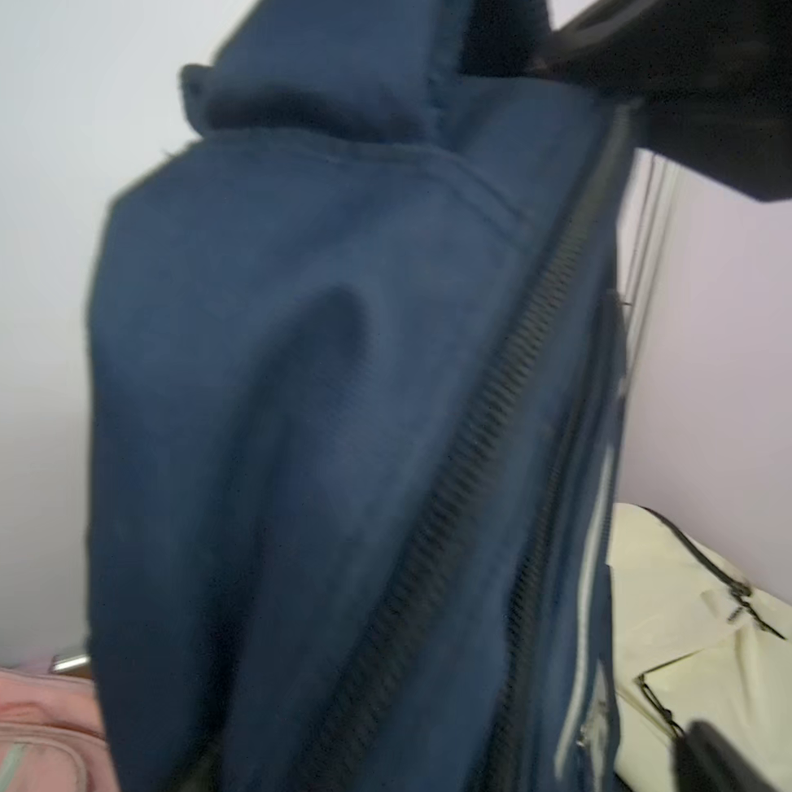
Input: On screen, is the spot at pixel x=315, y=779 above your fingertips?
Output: No.
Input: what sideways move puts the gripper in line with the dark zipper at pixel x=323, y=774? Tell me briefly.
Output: About 1.6 cm left.
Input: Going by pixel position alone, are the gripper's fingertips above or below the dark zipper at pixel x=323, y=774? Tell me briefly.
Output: The gripper's fingertips appear above the dark zipper at pixel x=323, y=774 in the frame.
